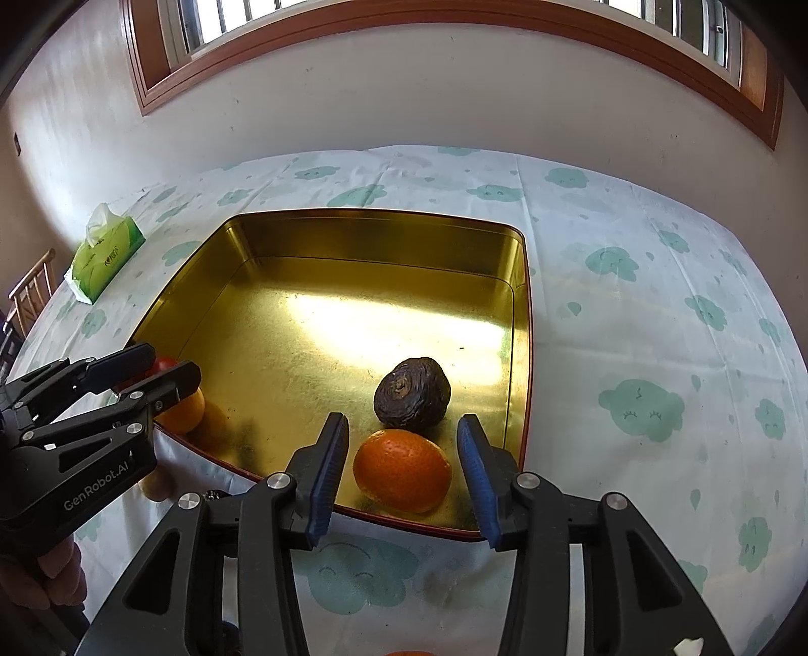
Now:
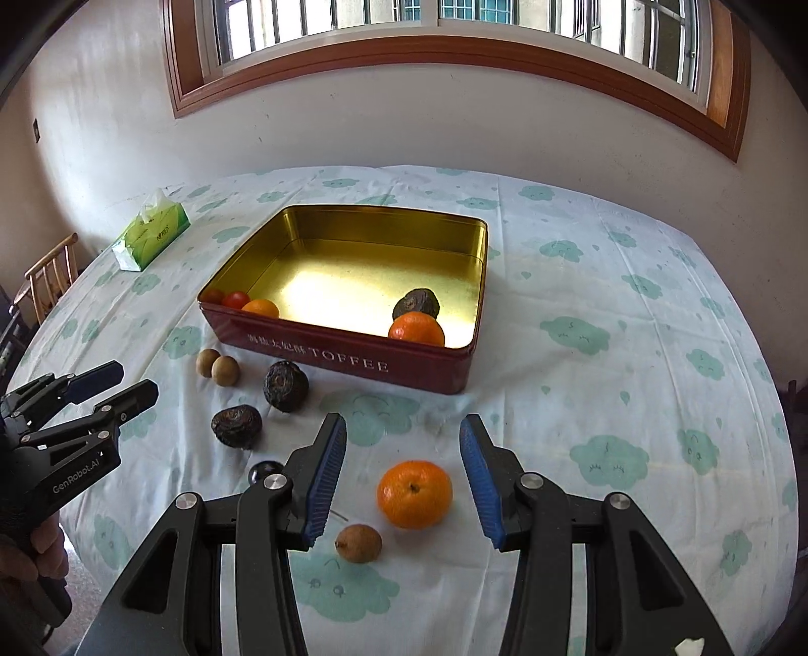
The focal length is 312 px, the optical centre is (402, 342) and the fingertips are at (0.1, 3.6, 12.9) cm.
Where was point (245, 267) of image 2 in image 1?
[182, 304]
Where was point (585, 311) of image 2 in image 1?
[653, 366]
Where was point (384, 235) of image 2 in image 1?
[369, 250]
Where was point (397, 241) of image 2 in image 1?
[388, 258]
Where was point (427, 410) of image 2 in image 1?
[430, 570]
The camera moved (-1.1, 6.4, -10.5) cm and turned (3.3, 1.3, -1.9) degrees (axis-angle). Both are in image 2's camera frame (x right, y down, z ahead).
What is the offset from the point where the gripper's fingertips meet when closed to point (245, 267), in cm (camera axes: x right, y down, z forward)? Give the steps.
Match in image 1: (182, 304)
Lens distortion: too large to triangulate
Depth by eye ~ 29.0 cm
Right of the camera ~ -16.4 cm
Down from the camera ~ -7.9 cm
From the fingertips = (right, down, depth) - fingertips = (-16.4, -7.9, 29.0) - (0.1, 3.6, 12.9) = (-16.5, -11.5, 16.1) cm
Would closing now pinch that exact spot? no
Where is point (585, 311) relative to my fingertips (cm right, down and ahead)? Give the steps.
Match in image 1: (653, 366)
Lens distortion: too large to triangulate
Depth by eye ~ 27.3 cm
Right of the camera ~ 18.3 cm
Down from the camera ~ -3.1 cm
From the fingertips = (right, down, depth) - fingertips = (18.3, -3.1, 27.3) - (0.1, 3.6, 12.9) = (18.2, -6.7, 14.4) cm
Would closing now pinch that exact spot? no
